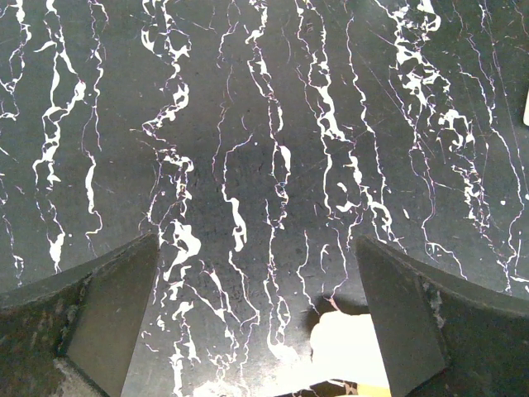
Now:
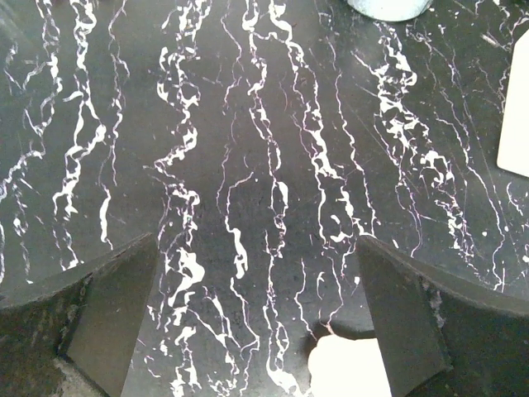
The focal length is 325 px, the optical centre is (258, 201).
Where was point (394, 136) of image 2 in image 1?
[411, 92]
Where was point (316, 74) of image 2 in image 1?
[324, 18]
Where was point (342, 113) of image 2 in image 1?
[353, 66]
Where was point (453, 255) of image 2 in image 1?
[467, 226]
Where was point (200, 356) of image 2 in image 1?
[198, 330]
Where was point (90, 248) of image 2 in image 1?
[77, 220]
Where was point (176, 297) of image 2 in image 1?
[171, 271]
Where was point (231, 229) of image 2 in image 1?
[228, 198]
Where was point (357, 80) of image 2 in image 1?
[371, 25]
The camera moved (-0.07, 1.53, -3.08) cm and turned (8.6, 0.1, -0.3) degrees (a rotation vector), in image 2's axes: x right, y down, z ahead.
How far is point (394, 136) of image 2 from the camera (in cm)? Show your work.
Match in image 1: (411, 92)
Lens distortion: small
Corrected for the turn = (411, 92) rotated by (-8.6, -0.1, 0.3) degrees = (405, 145)
Shift in x = 405 - 394 = 11 px
Pixels from centre = 405 - 258 = 147 px
Depth = (focal length × move right - pixels from centre × move ahead) / shift = (325 × (-0.07) - 147 × (-3.08)) / 11 = (-22.75 - (-452.76)) / 11 = 430.01 / 11 = 39.1 cm
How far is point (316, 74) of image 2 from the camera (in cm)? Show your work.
Match in image 1: (324, 18)
Lens distortion: small
Corrected for the turn = (324, 18) rotated by (-8.6, -0.1, 0.3) degrees = (320, 78)
Shift in x = 320 - 316 = 4 px, too small to triangulate
Depth by eye ≈ 41.1 cm
